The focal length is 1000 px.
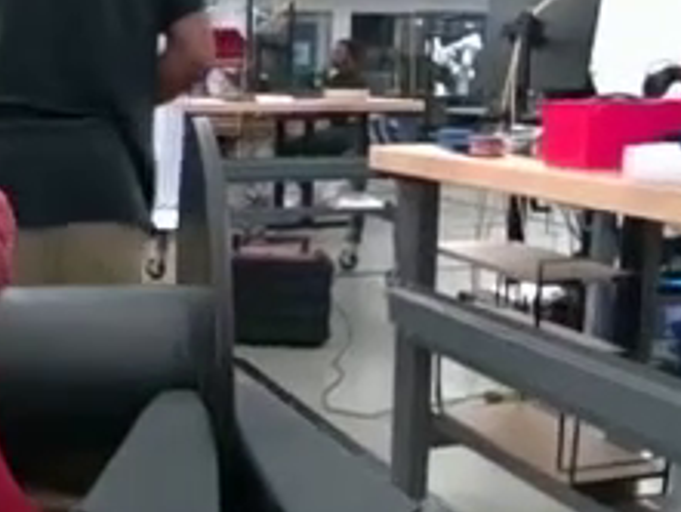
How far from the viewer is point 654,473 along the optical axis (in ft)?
6.180

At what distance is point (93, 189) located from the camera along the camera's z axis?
1609 mm

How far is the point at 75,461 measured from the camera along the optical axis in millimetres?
113

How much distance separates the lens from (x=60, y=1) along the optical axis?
5.189 ft

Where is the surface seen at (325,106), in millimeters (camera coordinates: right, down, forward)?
(-99, -746, 5077)

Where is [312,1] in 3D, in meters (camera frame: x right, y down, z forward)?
(-0.178, -1.431, 5.707)

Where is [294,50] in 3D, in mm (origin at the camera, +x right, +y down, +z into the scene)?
(-276, -1137, 5607)

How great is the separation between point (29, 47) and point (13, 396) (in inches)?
61.76

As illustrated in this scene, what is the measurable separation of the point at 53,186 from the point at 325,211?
142.28 inches

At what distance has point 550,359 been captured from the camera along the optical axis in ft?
5.875

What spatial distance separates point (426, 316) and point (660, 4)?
2.552 metres

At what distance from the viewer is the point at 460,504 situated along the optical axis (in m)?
2.800

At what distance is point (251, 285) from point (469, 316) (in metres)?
2.155

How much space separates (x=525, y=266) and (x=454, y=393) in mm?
374

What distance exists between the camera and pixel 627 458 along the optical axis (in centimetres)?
190.5

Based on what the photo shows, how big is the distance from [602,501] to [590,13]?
2.450 meters

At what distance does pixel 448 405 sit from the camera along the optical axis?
2239 millimetres

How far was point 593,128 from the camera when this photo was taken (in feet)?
5.370
